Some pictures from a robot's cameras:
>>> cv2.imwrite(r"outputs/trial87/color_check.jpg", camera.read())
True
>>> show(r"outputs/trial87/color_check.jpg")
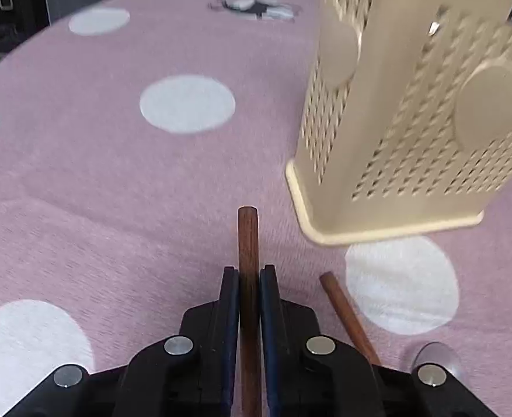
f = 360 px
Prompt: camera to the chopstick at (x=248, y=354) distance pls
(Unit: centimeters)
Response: 11.5 centimeters

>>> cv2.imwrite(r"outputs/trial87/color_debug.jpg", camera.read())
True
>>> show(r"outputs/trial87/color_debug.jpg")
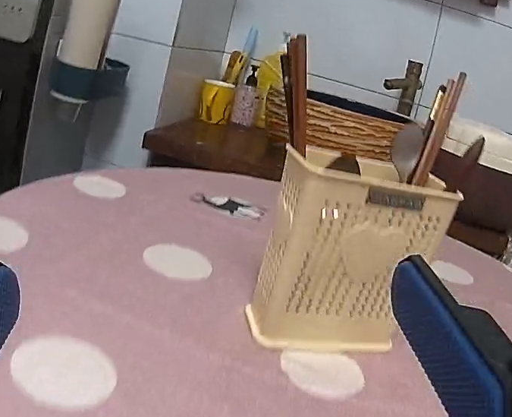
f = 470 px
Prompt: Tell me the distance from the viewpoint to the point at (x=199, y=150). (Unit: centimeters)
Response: 92.5 centimeters

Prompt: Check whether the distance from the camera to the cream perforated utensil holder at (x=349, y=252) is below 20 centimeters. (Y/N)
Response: N

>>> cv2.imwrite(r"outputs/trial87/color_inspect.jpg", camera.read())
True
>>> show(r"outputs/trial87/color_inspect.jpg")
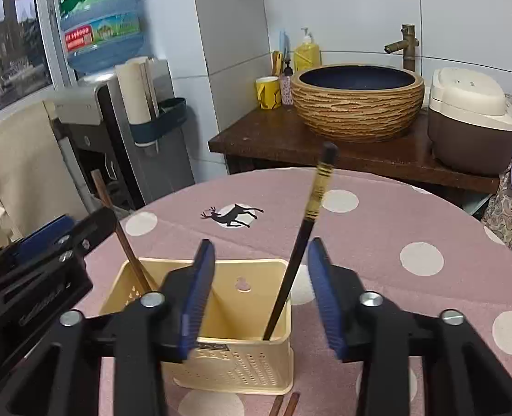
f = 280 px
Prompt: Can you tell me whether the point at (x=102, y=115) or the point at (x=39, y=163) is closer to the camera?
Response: the point at (x=102, y=115)

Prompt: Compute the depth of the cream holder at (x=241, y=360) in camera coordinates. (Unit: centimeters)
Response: 18.6 centimeters

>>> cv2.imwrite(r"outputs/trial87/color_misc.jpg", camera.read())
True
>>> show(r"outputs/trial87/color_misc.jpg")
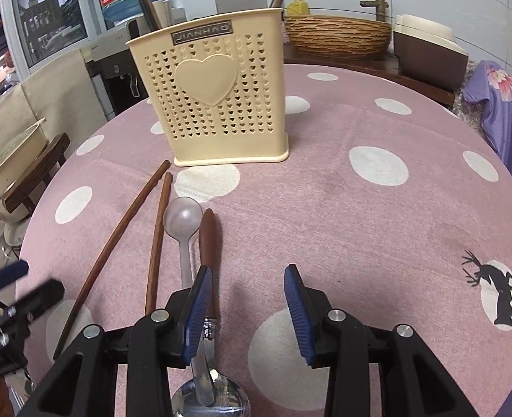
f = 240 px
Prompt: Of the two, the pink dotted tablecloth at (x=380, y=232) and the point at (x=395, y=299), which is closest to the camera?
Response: the point at (x=395, y=299)

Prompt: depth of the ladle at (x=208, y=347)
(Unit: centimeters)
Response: 12.4 centimeters

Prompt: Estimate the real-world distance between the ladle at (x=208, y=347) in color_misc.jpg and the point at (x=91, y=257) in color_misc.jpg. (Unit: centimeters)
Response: 14.7 centimeters

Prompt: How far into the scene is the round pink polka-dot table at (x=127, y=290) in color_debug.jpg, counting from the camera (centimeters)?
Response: 39.2 centimeters

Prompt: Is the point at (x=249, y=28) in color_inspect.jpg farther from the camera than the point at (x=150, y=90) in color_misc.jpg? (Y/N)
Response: Y

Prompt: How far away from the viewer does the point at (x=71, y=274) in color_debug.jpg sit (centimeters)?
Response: 38.5 centimeters

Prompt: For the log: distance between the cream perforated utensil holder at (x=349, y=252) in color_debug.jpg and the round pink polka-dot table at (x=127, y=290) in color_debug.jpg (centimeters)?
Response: 19.0 centimeters

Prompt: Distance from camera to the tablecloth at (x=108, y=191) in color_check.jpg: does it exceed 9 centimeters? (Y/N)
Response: Y

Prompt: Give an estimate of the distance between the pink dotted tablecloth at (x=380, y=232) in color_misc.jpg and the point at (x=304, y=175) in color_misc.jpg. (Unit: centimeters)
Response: 9.2 centimeters

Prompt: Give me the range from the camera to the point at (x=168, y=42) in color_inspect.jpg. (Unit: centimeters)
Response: 73.3 centimeters

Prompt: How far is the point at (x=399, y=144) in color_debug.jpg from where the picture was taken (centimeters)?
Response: 37.6 centimeters

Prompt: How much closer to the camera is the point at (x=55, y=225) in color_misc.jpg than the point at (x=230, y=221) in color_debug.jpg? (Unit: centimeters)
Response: 38.1 centimeters

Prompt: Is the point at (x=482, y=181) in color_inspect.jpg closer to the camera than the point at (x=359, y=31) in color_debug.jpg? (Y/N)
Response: Y

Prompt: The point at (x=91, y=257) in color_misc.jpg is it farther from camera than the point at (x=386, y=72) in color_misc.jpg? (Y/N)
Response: N

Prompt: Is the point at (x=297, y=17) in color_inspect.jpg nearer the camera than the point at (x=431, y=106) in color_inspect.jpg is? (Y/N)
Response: N

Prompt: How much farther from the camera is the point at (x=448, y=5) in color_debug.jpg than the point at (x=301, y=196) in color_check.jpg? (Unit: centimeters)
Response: 95.1 centimeters

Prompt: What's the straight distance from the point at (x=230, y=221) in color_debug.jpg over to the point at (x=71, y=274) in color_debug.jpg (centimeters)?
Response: 25.6 centimeters

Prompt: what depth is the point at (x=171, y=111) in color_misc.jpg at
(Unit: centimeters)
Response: 20.9 centimeters

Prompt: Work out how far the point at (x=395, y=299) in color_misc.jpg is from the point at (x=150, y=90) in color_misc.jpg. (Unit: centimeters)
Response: 27.0 centimeters

